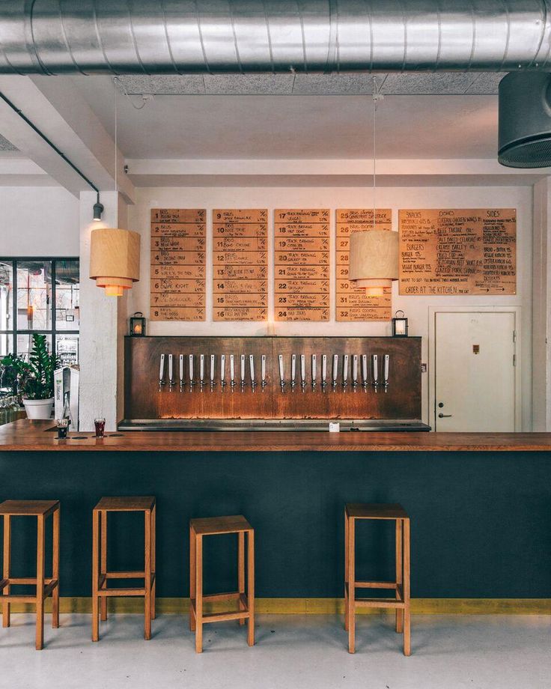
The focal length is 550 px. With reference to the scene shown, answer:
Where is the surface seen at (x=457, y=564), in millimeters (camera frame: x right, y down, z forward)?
(1064, 1288, 3195)

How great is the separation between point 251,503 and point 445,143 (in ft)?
11.0

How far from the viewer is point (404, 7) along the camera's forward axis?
6.84ft

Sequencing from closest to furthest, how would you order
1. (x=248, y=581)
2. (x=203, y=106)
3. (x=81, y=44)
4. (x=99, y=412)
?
(x=81, y=44)
(x=248, y=581)
(x=203, y=106)
(x=99, y=412)

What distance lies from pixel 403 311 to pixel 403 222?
2.89 ft

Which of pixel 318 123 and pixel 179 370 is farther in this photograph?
pixel 179 370

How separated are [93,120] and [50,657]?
11.2 feet

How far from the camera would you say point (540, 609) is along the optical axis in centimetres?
318

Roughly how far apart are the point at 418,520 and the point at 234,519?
1089 millimetres

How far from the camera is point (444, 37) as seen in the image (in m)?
2.09

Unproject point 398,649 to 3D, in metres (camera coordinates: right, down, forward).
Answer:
(0.64, 1.58, 2.82)

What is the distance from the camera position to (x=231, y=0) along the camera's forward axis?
2068mm

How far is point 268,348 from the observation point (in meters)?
5.25

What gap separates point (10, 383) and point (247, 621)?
3792mm

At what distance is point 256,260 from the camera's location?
5422 mm

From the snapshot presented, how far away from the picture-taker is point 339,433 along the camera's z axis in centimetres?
347

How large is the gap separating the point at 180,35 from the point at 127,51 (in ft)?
0.71

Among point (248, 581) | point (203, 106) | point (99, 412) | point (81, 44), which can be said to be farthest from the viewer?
point (99, 412)

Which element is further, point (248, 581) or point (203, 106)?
point (203, 106)

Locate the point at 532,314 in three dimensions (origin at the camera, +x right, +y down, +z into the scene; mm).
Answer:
(2552, -301, 5410)

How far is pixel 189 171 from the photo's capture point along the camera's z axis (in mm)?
4977

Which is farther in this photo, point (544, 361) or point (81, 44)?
point (544, 361)

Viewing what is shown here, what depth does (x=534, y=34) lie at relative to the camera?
2.08 meters
